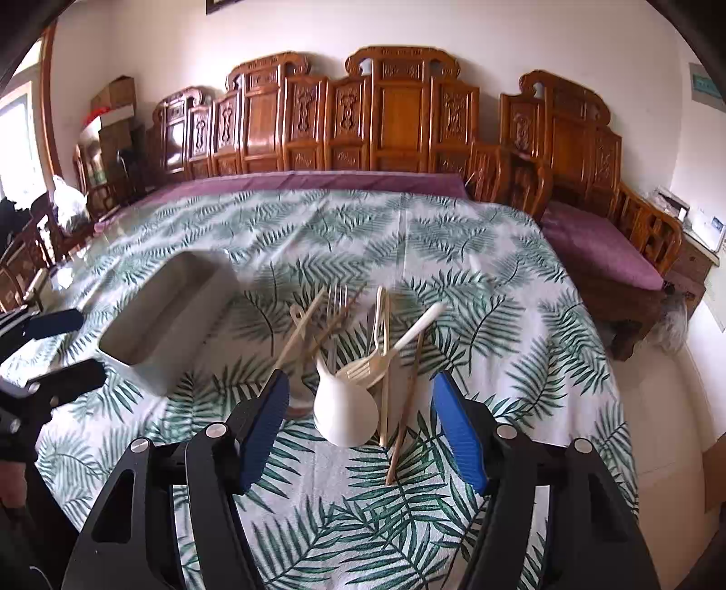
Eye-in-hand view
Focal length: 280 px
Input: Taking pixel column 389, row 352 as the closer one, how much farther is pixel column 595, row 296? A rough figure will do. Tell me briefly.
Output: About 40cm further away.
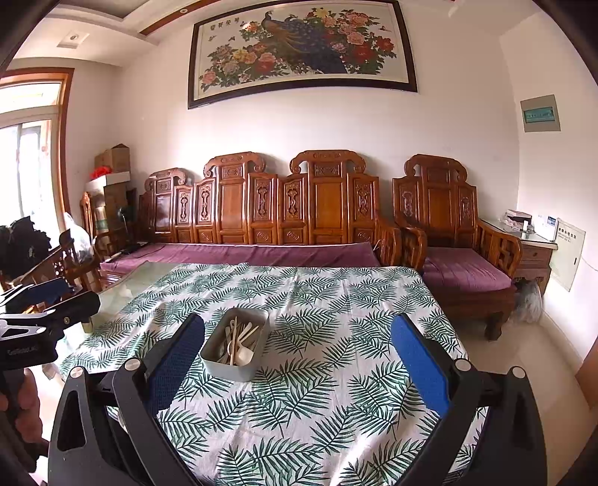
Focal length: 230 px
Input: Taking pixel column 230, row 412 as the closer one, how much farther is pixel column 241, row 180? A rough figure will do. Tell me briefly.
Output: About 127cm further away.
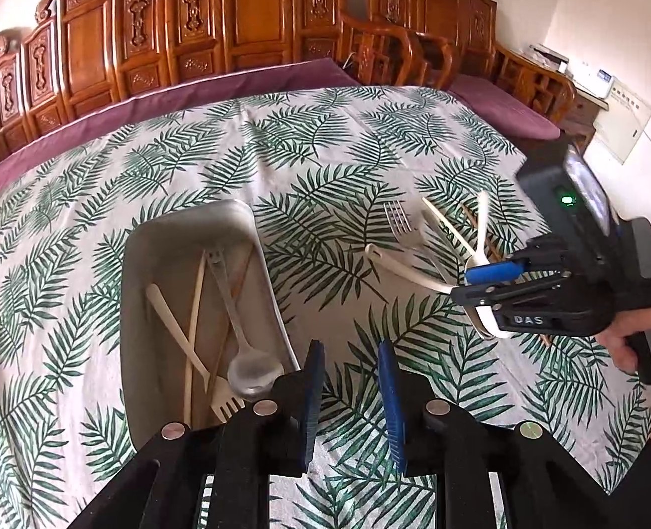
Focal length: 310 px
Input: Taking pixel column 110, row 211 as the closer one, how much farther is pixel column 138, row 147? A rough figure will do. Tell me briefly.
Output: About 10cm further away.
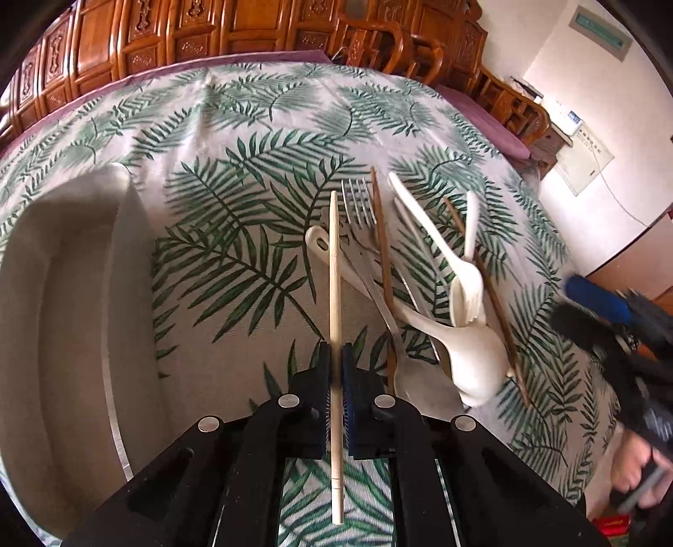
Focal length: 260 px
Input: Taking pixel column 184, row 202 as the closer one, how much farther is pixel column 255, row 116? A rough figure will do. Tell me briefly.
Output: About 7cm further away.
